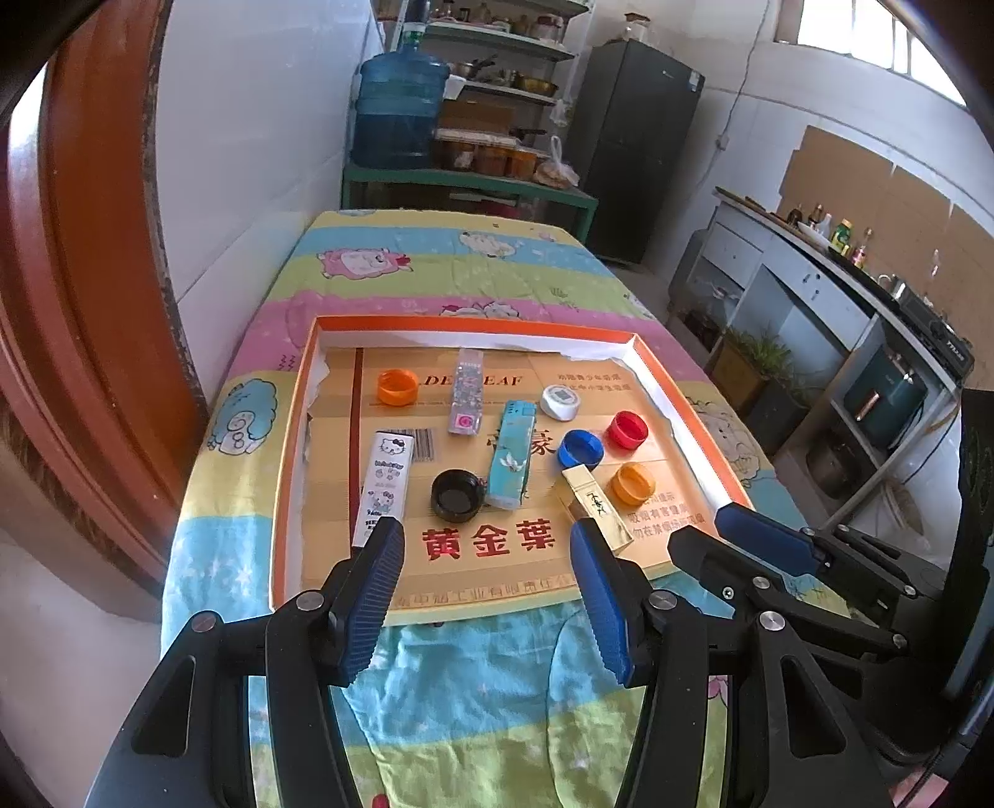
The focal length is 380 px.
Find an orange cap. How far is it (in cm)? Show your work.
Position in the image: (395, 385)
Edges: (377, 386), (417, 388)
Apparent span = √((417 - 377)² + (388 - 386)²) = 40 px
Physical span ≈ 3.0 cm
Distance = focal length · physical span / apparent span = 380 · 3.0 / 40 = 28.5 cm
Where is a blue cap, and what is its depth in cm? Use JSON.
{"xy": [581, 447], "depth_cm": 26.4}
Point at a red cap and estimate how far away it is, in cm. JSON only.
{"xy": [626, 430], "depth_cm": 29.0}
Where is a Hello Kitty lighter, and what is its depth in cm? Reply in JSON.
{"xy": [384, 489], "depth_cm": 20.5}
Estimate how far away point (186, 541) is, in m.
0.163
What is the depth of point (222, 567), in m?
0.161
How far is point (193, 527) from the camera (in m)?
0.170
